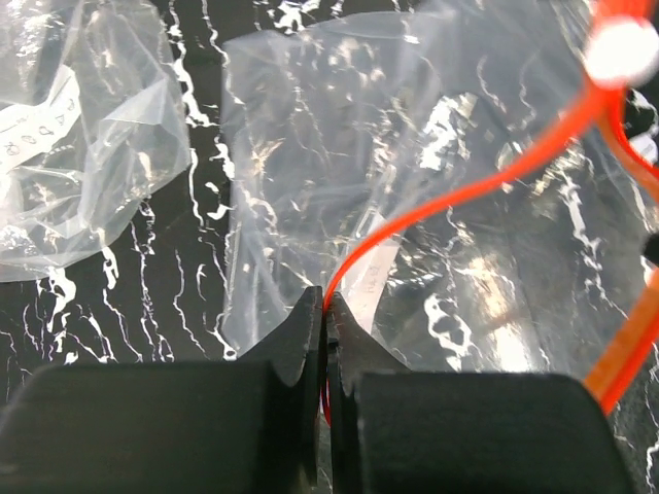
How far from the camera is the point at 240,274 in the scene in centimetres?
30.0

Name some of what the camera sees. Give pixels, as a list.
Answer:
- white slider [620, 53]

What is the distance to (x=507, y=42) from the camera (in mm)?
258

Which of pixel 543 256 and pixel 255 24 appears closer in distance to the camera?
pixel 543 256

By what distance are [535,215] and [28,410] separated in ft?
0.89

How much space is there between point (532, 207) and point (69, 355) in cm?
37.8

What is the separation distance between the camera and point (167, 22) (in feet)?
1.05

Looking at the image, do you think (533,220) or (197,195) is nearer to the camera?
(533,220)

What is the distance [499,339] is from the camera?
0.26 m

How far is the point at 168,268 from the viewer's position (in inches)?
12.42

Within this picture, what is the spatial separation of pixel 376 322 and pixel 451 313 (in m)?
0.05

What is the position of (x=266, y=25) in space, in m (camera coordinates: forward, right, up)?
(0.300, -0.049, 0.170)

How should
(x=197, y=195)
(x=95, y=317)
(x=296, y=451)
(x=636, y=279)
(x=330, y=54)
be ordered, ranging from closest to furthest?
(x=296, y=451) → (x=636, y=279) → (x=330, y=54) → (x=197, y=195) → (x=95, y=317)

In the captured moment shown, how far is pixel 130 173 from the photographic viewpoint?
283mm

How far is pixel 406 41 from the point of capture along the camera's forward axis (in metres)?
0.27

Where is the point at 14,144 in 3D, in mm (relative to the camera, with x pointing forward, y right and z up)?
(304, -242, 81)

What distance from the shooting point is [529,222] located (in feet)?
0.83

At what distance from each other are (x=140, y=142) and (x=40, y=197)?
0.11 m
